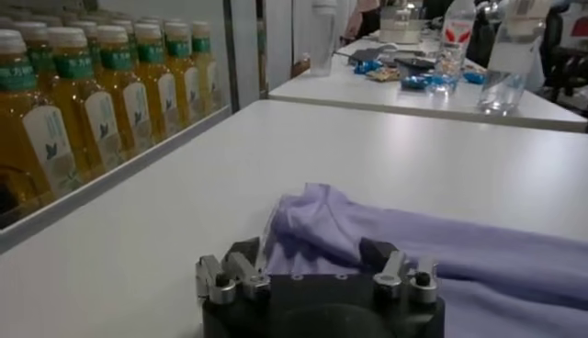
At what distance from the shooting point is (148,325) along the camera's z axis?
0.172 metres

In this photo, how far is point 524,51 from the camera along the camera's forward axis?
1.711 ft

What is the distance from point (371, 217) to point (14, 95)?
1.321 ft

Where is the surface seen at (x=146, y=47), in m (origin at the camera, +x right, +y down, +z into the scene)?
(-0.250, -0.214, 0.509)

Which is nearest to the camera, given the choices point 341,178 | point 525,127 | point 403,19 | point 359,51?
point 341,178

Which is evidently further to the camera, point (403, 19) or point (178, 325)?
point (403, 19)

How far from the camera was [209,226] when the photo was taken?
25.2 centimetres

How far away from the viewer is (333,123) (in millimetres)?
483

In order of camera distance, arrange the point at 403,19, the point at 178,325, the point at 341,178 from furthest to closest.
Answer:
the point at 403,19 → the point at 341,178 → the point at 178,325

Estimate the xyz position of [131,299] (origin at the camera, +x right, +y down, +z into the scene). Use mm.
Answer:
(-101, 78, 186)

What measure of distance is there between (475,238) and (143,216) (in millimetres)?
273

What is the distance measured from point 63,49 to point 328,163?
362mm

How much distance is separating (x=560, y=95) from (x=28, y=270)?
4477mm

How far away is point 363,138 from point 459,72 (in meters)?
0.426

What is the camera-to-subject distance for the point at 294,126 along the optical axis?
0.468 m

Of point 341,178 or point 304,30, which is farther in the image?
point 304,30

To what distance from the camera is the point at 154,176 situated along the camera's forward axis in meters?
0.323

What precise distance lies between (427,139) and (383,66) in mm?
509

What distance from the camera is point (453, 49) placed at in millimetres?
669

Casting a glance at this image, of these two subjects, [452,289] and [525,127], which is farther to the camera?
[525,127]

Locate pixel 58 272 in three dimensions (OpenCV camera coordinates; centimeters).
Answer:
(-16.1, 6.7, 20.5)

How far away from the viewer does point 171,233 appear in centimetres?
24.3

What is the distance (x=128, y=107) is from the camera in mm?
470
